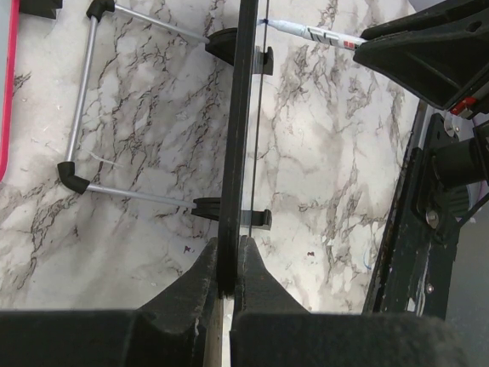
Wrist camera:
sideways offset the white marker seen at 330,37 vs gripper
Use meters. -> 0.070 meters to the right
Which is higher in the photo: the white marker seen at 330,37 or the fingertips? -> the white marker seen at 330,37
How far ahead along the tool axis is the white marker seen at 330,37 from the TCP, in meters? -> approx. 0.192 meters
